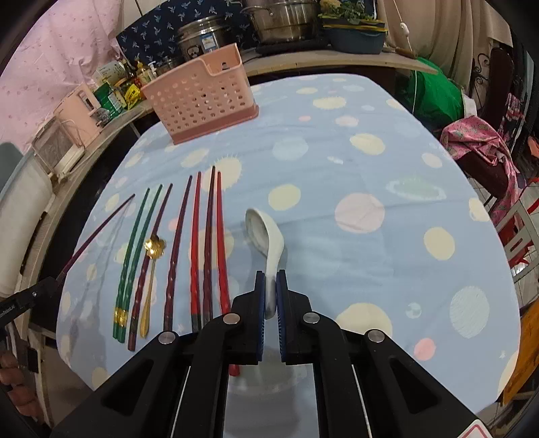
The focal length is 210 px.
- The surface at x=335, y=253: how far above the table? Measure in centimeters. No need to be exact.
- 0 cm
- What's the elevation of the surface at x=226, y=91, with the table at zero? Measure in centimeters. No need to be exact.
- 7 cm
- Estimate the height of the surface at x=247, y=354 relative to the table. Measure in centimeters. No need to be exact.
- 9 cm
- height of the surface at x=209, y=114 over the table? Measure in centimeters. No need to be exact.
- 3 cm
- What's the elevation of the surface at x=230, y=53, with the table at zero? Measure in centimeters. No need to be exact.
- 13 cm
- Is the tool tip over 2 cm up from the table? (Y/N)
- Y
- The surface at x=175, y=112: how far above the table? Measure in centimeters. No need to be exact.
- 6 cm
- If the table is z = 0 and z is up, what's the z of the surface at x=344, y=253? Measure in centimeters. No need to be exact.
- 0 cm
